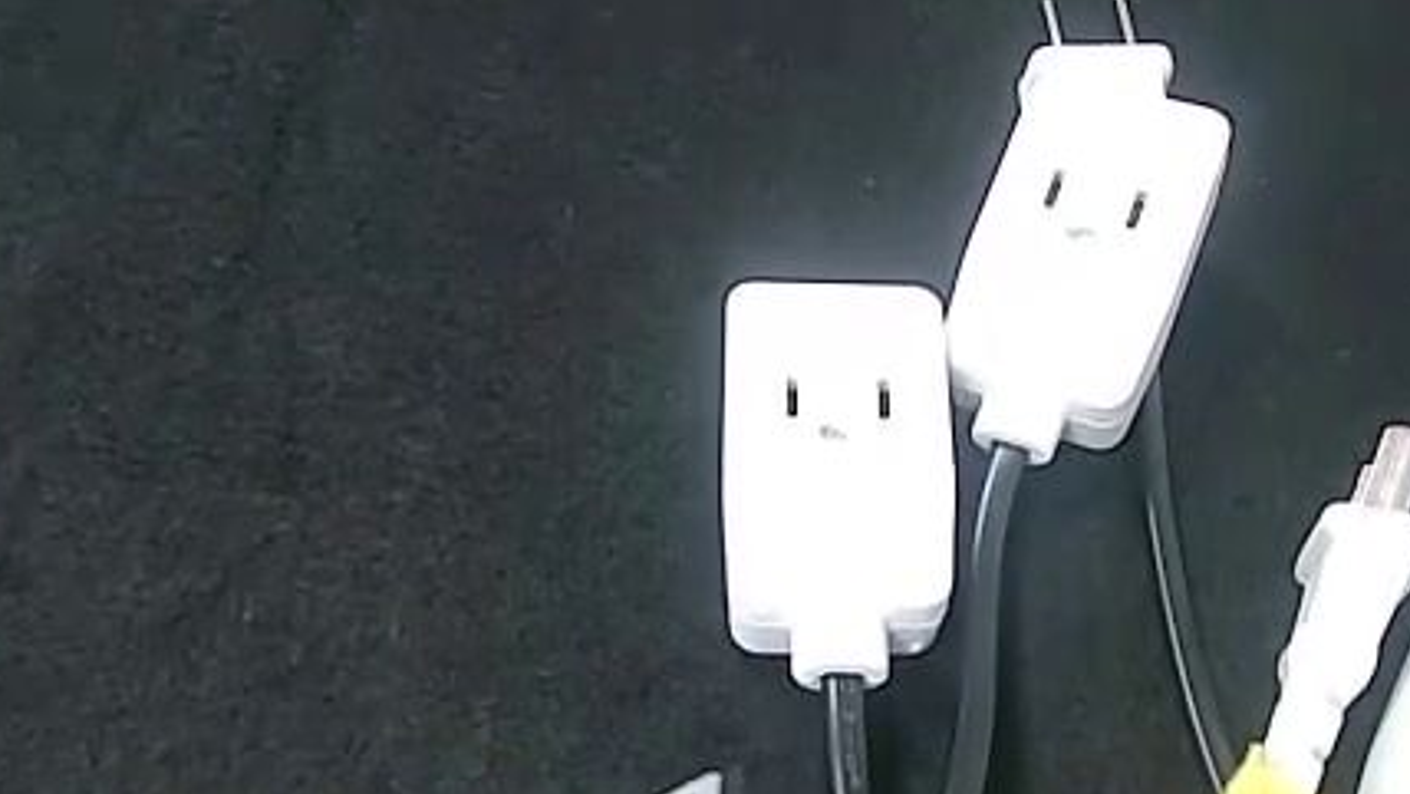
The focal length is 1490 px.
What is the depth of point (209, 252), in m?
0.22
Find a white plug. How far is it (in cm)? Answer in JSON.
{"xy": [838, 406], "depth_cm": 19.4}
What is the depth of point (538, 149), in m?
0.24
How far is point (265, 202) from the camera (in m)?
0.23
